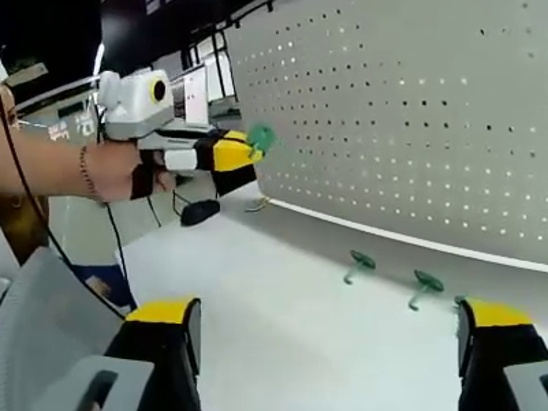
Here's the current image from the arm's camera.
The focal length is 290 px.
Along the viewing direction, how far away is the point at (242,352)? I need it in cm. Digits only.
29.6

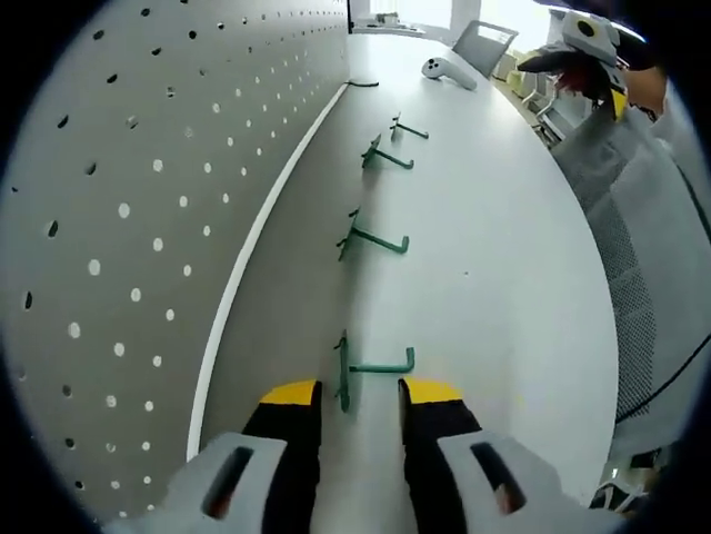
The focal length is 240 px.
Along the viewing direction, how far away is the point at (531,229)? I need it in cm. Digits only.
17.2

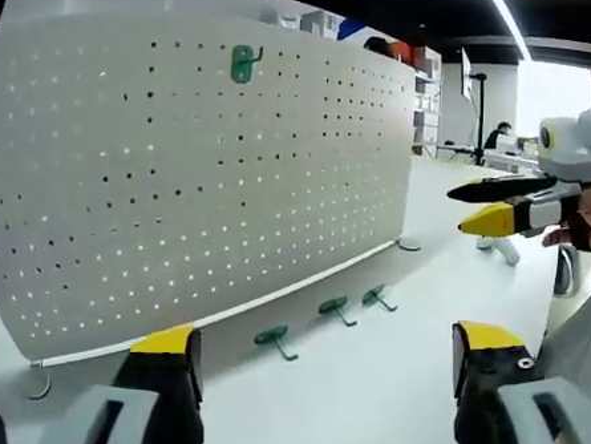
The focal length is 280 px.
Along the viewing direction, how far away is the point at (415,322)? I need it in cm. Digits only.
34.2

